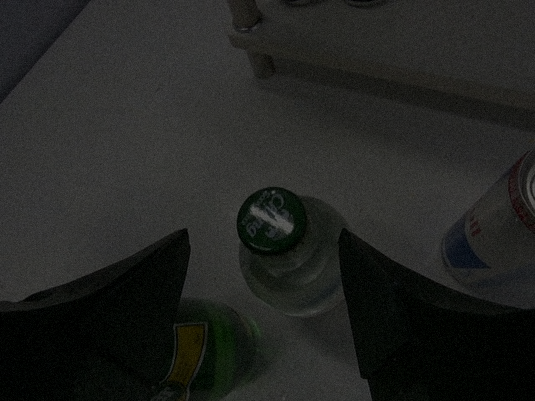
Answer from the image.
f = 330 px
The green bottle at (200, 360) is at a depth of 7in.
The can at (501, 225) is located 4in from the end effector's fingertips.
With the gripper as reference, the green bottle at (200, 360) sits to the left.
